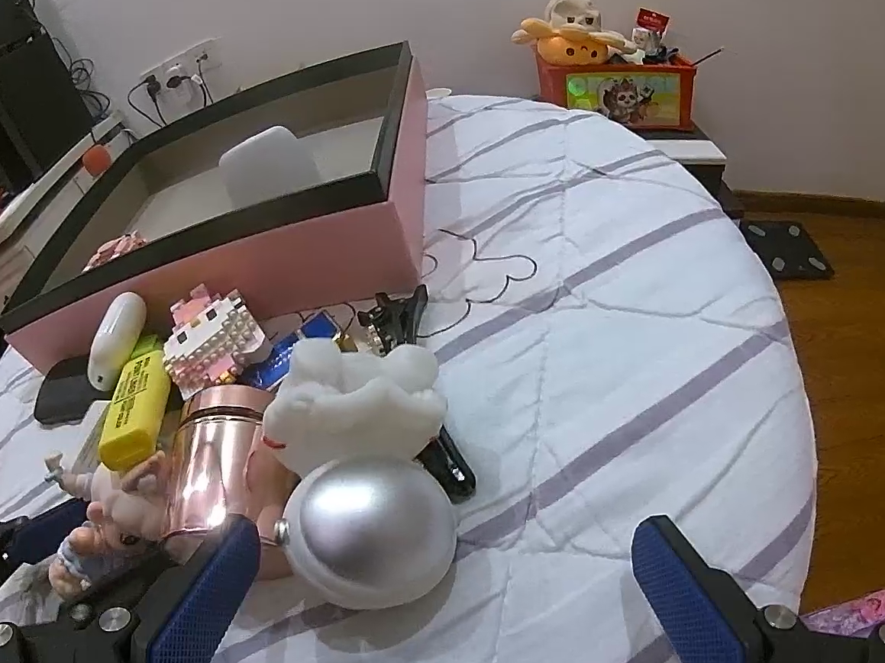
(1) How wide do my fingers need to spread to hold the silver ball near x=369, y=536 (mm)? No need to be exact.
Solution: 46 mm, roughly.
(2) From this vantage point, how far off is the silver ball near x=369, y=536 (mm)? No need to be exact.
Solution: 114 mm.
